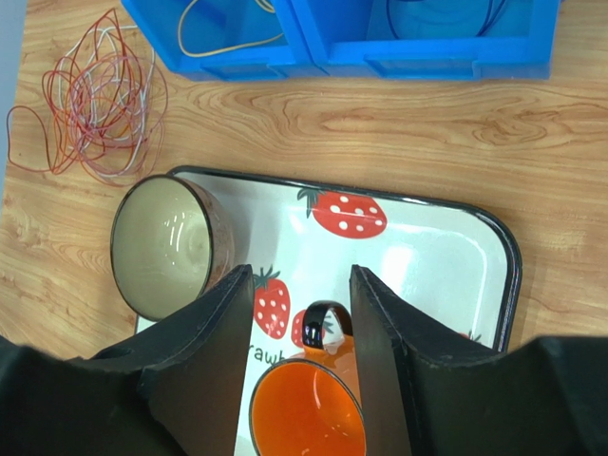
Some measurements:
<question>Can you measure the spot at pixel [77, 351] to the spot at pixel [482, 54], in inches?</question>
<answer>About 22.0 inches apart.</answer>
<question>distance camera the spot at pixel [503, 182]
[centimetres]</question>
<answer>About 28.4 centimetres from the camera.</answer>
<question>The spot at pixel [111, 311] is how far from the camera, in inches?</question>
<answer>I'd estimate 19.5 inches.</answer>
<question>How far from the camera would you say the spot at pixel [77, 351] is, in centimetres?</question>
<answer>Depth: 52.9 centimetres.</answer>
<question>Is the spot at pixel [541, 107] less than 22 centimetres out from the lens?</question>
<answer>no</answer>
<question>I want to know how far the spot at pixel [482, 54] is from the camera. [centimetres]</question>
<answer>Depth: 24.1 centimetres.</answer>
